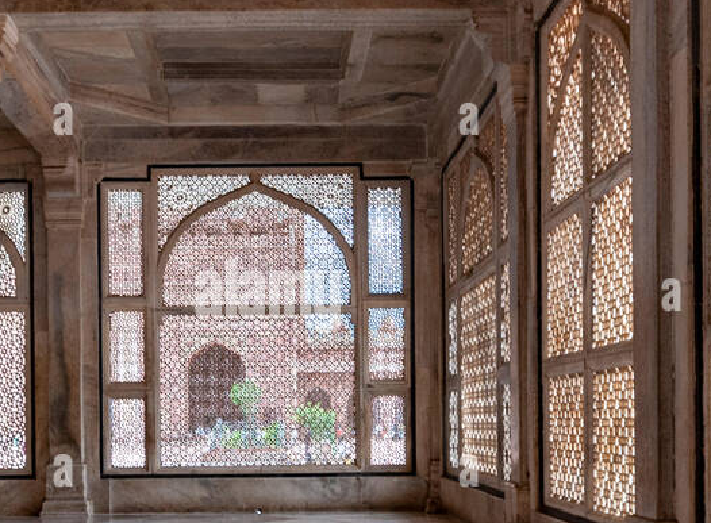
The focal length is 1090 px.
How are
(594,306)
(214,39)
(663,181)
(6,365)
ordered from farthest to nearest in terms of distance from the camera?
(6,365)
(214,39)
(594,306)
(663,181)

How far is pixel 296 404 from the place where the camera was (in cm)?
1120

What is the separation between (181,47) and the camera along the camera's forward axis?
927 cm

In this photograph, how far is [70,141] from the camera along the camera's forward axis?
35.1ft

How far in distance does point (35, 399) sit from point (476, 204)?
16.1ft

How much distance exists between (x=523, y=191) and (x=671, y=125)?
8.29 ft

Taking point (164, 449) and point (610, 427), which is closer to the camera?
point (610, 427)

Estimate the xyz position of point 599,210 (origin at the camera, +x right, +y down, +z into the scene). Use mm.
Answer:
(1220, -248, 5678)

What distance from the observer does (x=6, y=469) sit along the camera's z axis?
1080 centimetres

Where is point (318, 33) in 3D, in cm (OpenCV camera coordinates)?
(-31, -182, 902)

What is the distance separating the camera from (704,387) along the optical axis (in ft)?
13.9

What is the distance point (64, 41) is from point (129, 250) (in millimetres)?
2927

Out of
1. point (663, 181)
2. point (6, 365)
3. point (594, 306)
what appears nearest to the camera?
point (663, 181)

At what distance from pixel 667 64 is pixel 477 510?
5177 millimetres

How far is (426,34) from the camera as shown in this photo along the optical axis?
29.5 feet

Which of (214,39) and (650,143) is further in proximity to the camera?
(214,39)

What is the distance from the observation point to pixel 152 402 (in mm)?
11024

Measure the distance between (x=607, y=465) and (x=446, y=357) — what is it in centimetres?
555

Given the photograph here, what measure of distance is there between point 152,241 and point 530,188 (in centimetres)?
521

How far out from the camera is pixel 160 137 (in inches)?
441

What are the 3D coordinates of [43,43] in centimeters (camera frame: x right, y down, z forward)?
(-251, -174, 880)

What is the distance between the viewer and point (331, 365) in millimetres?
11301
